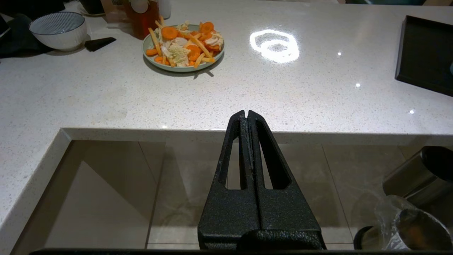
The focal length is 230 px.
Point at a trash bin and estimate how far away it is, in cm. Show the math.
Location: (419, 181)
Endpoints: (410, 158), (434, 199)
Size in the image = √((434 - 410)² + (199 - 158)²) = 48 px
True size ≈ 21.3 cm
Distance = focal length × true size / size in the image = 230 × 21.3 / 48 = 102.1 cm
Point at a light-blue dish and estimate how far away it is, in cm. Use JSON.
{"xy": [148, 44], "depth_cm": 55.6}
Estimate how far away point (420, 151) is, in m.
1.08
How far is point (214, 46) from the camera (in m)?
0.54
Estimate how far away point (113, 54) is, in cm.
56.2
